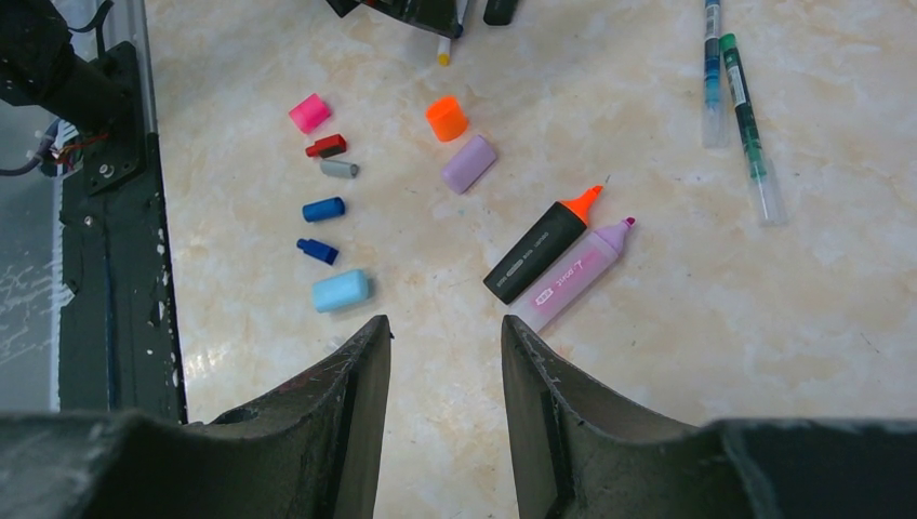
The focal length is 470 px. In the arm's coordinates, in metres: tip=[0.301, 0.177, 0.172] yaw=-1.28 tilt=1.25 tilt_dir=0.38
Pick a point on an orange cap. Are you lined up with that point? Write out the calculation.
Orange cap: at (447, 119)
Going straight down, the gripper lands at: (519, 384)
Gap right in the image ≈ -0.040 m
Gap up in the image ≈ 0.190 m
Image right, in the arm's axes = (cos(yaw), sin(yaw)) = (cos(-1.28), sin(-1.28)) = (0.287, -0.958)
Image up, in the arm's axes = (-sin(yaw), cos(yaw)) = (0.958, 0.287)
Move = gap right · image right + gap up · image up = -0.040 · (0.287, -0.958) + 0.190 · (0.958, 0.287) = (0.171, 0.093) m
Goal = tip + move = (0.301, 0.177) + (0.171, 0.093) = (0.472, 0.270) m
Distance to move = √(0.171² + 0.093²) = 0.195 m
Lined up (within 0.02 m)? 0.195 ≥ 0.02, so no
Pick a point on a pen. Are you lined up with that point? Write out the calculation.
Pen: at (766, 194)
Going straight down, the gripper lands at: (519, 384)
Gap right in the image ≈ 0.158 m
Gap up in the image ≈ 0.105 m
Image right, in the arm's axes = (cos(yaw), sin(yaw)) = (cos(-1.28), sin(-1.28)) = (0.287, -0.958)
Image up, in the arm's axes = (-sin(yaw), cos(yaw)) = (0.958, 0.287)
Move = gap right · image right + gap up · image up = 0.158 · (0.287, -0.958) + 0.105 · (0.958, 0.287) = (0.146, -0.121) m
Goal = tip + move = (0.301, 0.177) + (0.146, -0.121) = (0.447, 0.056) m
Distance to move = √(0.146² + (-0.121)²) = 0.190 m
Lined up (within 0.02 m)? 0.190 ≥ 0.02, so no
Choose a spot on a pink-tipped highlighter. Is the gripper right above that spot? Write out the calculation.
Pink-tipped highlighter: at (590, 258)
Going straight down, the gripper lands at: (519, 384)
Gap right in the image ≈ 0.051 m
Gap up in the image ≈ 0.072 m
Image right, in the arm's axes = (cos(yaw), sin(yaw)) = (cos(-1.28), sin(-1.28)) = (0.287, -0.958)
Image up, in the arm's axes = (-sin(yaw), cos(yaw)) = (0.958, 0.287)
Move = gap right · image right + gap up · image up = 0.051 · (0.287, -0.958) + 0.072 · (0.958, 0.287) = (0.084, -0.028) m
Goal = tip + move = (0.301, 0.177) + (0.084, -0.028) = (0.385, 0.149) m
Distance to move = √(0.084² + (-0.028)²) = 0.089 m
Lined up (within 0.02 m)? 0.089 ≥ 0.02, so no
